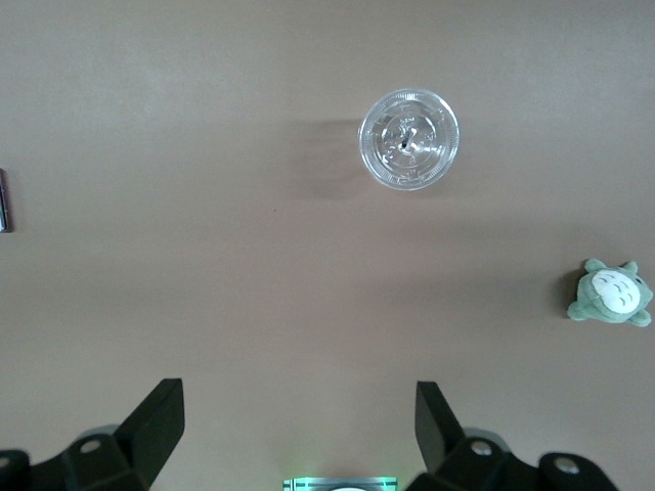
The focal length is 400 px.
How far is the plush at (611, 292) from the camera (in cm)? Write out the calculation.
Physical span ≈ 7.5 cm
Opposite edges: (608, 321), (614, 267)
Span in pixels = sqrt((614 - 608)^2 + (321 - 267)^2) = 54 px
Distance from the camera = focal length * physical span / span in pixels = 400 * 7.5 / 54 = 55.6 cm
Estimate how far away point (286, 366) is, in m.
0.614
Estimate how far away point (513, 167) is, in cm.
53.9
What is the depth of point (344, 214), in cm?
55.1
